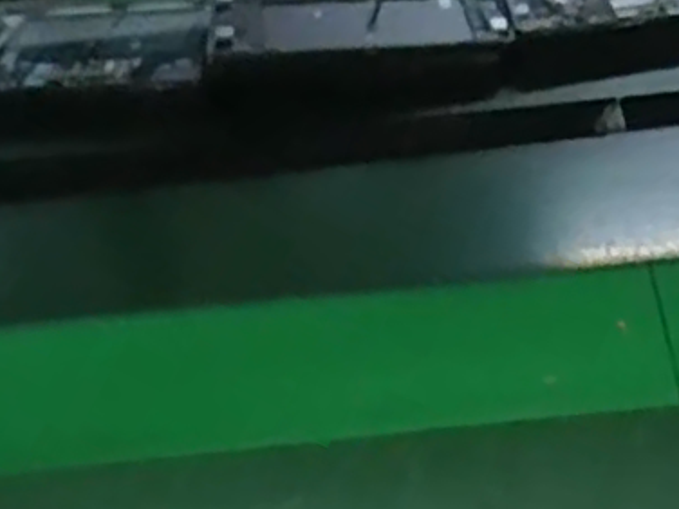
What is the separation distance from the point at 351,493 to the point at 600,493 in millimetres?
133

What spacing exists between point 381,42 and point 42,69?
0.306 metres

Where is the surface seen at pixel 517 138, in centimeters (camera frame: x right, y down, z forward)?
(14.9, -9.7, 85.1)

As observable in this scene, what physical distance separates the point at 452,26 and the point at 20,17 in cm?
42.8

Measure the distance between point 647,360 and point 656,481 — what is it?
90mm

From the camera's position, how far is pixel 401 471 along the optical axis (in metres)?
0.548

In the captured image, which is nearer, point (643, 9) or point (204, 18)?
point (643, 9)

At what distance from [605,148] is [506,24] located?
15.4 centimetres

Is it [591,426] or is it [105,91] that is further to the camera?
[105,91]

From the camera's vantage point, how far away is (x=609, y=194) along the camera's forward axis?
831 mm

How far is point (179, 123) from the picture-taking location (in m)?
0.926

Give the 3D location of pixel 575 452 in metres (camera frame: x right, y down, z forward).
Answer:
(0.128, 0.107, 0.537)

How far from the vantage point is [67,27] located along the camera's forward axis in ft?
3.442

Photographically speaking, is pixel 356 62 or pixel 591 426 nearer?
pixel 591 426

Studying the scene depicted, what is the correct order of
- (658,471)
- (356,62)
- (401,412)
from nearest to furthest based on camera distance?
(658,471) < (401,412) < (356,62)

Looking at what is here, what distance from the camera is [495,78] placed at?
869 millimetres

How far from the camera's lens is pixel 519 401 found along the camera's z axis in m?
0.569

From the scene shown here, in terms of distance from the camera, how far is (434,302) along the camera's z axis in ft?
2.153

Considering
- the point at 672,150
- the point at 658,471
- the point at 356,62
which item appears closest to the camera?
the point at 658,471

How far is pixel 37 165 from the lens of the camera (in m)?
0.904

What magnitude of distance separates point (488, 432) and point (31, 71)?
60.0 cm

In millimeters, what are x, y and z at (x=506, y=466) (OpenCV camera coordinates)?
(90, 115, 539)

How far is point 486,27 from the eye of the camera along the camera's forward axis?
897 millimetres
